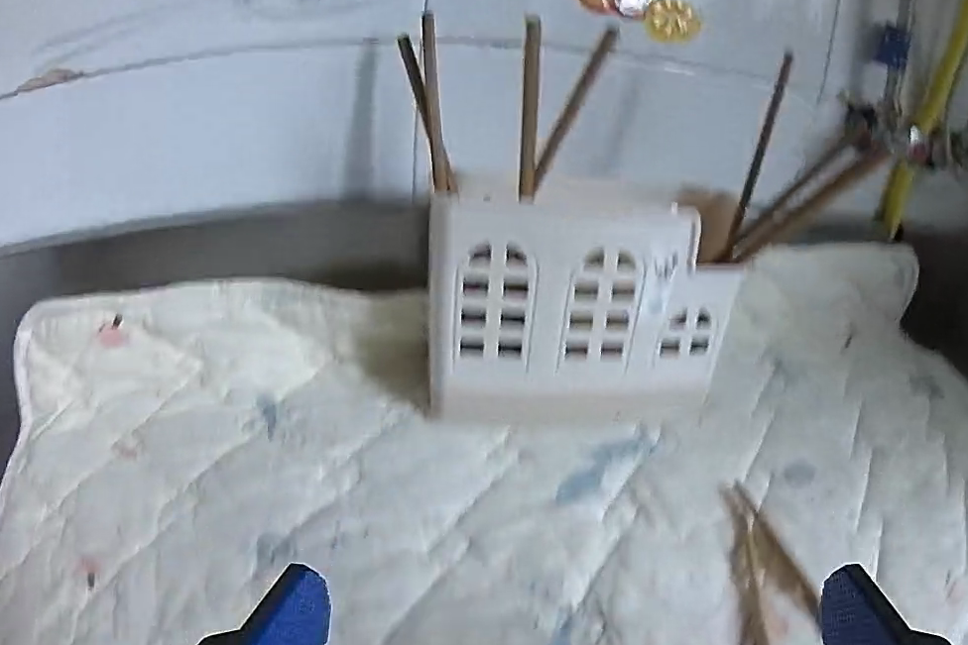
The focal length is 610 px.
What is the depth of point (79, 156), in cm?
28.2
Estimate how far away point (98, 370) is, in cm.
32.2
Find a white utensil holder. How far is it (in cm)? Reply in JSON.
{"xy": [571, 304], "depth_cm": 34.2}
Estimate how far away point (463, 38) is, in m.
0.34
